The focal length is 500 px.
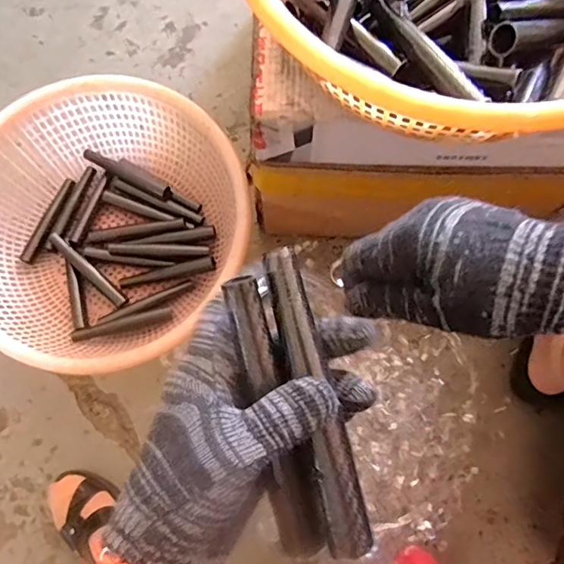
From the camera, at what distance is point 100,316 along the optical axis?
2.398 feet

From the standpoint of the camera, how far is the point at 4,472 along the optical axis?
67.6 centimetres

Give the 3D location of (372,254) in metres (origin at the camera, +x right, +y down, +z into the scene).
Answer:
(0.049, -0.014, 0.278)

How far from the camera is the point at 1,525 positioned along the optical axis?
659mm

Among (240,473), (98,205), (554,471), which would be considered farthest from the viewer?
(98,205)

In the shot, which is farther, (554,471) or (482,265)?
(554,471)

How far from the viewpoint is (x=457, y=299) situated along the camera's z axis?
0.26 metres

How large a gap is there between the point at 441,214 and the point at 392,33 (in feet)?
0.84

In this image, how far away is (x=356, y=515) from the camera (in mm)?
229

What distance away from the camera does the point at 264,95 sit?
507 millimetres

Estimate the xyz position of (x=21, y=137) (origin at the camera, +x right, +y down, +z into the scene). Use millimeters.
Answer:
(-375, -206, 716)

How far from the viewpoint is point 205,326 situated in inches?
9.76

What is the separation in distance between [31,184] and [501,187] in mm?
659

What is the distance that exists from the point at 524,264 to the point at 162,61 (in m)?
0.78

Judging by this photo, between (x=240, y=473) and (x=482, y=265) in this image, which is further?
(x=482, y=265)

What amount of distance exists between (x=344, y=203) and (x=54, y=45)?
1.942 feet

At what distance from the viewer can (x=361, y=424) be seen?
66.3cm

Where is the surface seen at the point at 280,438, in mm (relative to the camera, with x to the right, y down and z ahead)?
(-1, 68, 211)

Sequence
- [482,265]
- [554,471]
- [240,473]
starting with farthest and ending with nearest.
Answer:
1. [554,471]
2. [482,265]
3. [240,473]

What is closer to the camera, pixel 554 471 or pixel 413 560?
pixel 413 560

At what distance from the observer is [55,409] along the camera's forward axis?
27.77 inches

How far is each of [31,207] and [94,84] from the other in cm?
21.4

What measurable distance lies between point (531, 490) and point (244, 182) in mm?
572
